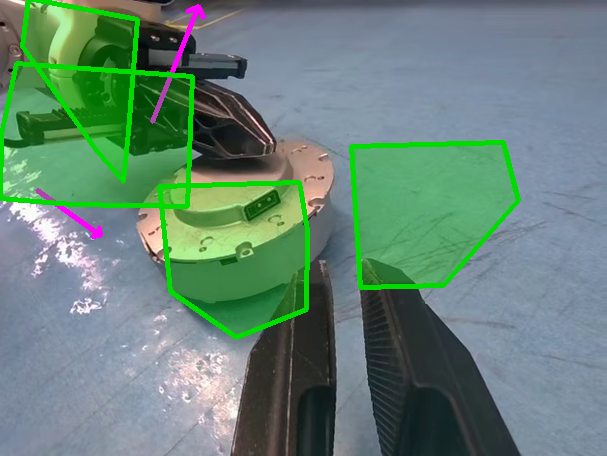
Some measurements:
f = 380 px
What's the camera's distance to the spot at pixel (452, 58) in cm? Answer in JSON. {"result_cm": 33.7}
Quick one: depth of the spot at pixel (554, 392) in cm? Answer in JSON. {"result_cm": 12.1}
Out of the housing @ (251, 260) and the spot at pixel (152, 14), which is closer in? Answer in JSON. {"result": "housing @ (251, 260)"}
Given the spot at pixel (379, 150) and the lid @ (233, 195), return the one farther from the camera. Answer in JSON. {"result": "spot at pixel (379, 150)"}
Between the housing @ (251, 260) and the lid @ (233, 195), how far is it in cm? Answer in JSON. {"result_cm": 3.2}
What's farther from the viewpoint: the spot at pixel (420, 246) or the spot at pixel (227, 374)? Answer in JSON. {"result": "spot at pixel (420, 246)"}
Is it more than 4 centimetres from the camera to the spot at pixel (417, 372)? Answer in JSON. {"result": true}
